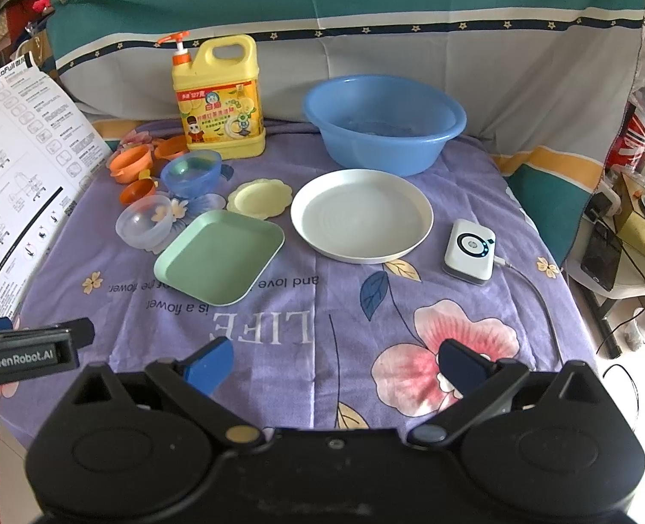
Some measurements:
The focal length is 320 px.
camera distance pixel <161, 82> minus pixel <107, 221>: 87 mm
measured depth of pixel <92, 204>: 488 mm
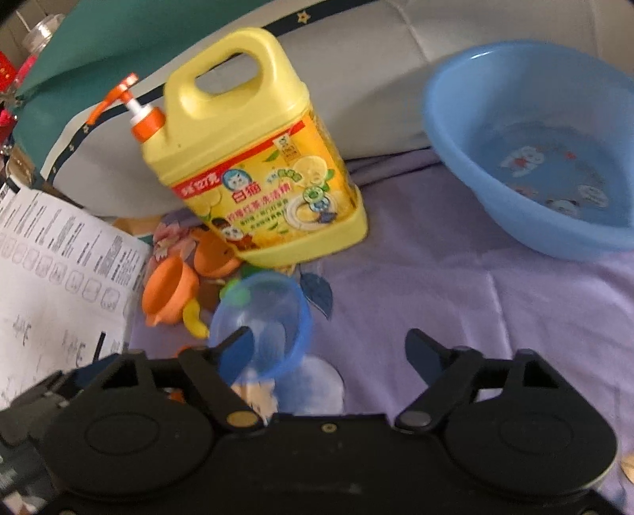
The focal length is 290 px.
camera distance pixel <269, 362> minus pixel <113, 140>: -56 mm
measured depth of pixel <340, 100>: 300 mm
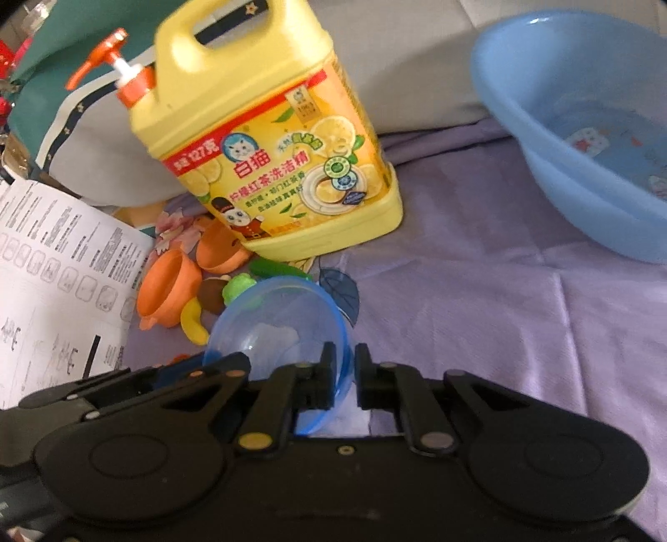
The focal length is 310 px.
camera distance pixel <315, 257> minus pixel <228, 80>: 137 mm
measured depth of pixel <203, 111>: 151 mm
